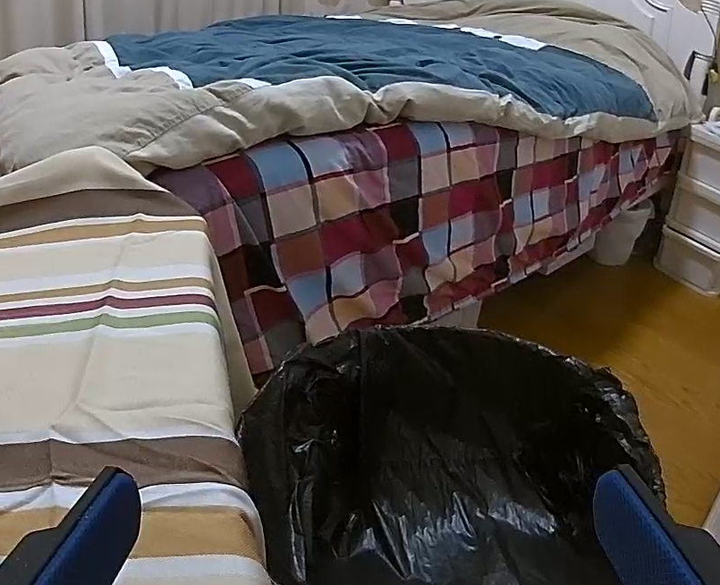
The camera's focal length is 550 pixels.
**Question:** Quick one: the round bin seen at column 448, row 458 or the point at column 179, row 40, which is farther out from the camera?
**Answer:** The point at column 179, row 40.

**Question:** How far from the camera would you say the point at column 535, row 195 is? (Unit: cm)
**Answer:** About 105.6 centimeters.

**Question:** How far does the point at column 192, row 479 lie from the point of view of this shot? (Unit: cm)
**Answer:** About 21.0 centimeters.

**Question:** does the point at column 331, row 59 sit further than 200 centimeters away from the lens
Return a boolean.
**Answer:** False

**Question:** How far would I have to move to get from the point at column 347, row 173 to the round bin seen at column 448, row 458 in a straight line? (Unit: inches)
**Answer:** About 16.1 inches.

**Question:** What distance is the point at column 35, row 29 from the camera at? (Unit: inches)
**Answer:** About 63.5 inches.

